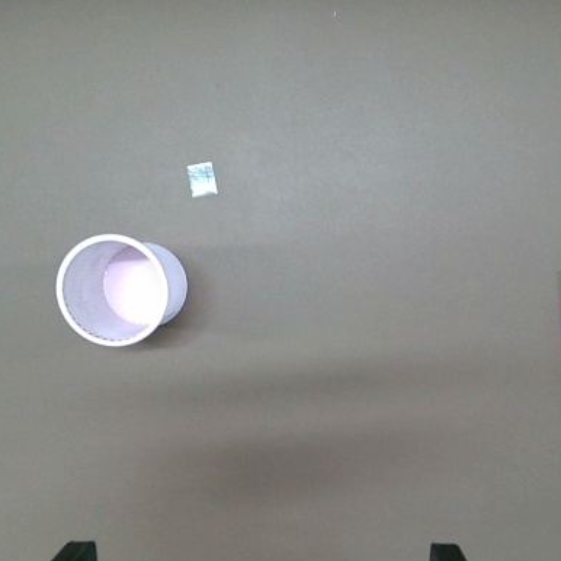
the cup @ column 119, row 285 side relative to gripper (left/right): left
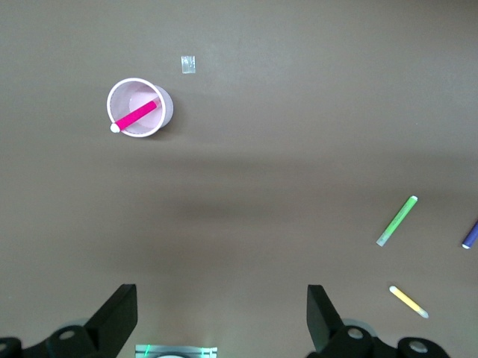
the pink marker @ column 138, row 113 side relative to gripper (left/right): left
